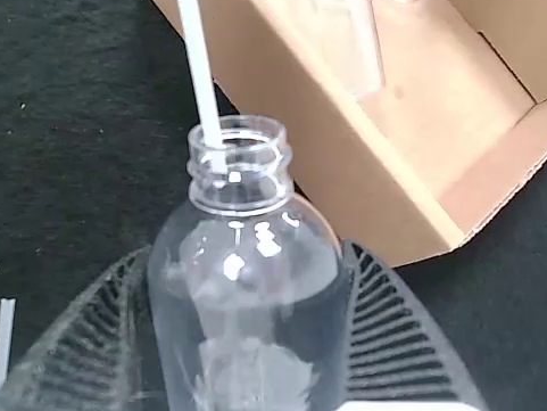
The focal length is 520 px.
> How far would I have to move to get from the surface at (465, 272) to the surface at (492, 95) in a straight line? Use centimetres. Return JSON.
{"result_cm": 9.6}
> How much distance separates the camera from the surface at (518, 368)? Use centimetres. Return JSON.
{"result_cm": 22.2}
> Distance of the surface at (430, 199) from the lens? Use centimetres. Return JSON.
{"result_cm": 16.6}
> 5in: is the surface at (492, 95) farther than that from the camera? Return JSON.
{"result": true}
